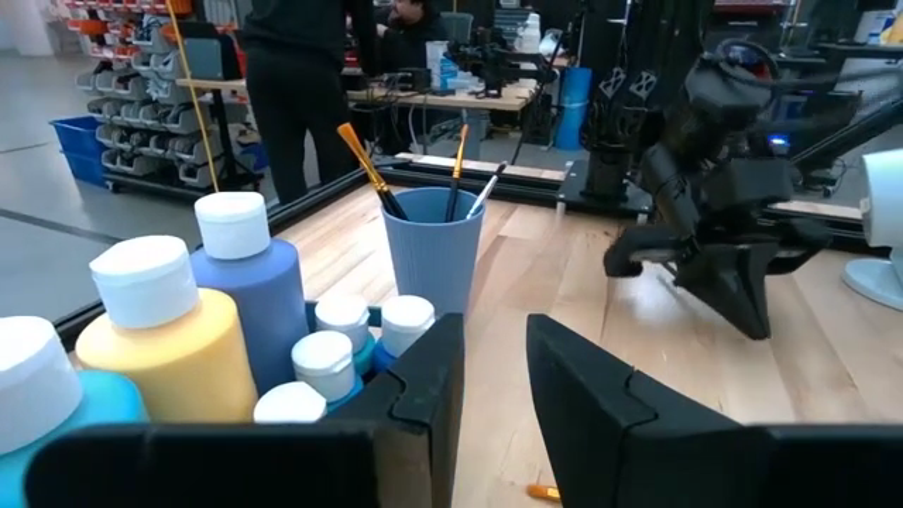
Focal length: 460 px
The side of the gripper that the blue bottle seen at <246, 265> is on is the left.
Along where the gripper points, the separation between its tips and the cup seen at <433, 244> is 233 millimeters.
The fingertips would draw level with the blue bottle seen at <246, 265> after a forward move of 87 millimeters.
The cup seen at <433, 244> lies to the gripper's left.
